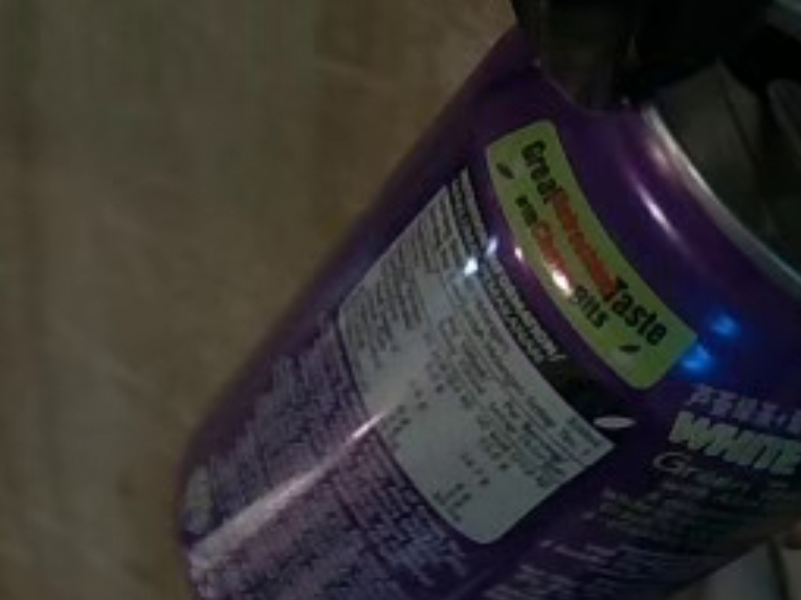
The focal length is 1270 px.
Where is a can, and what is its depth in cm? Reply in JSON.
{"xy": [610, 343], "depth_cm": 11.8}
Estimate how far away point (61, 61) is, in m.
0.246
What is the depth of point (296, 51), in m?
0.223
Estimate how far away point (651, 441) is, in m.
0.122
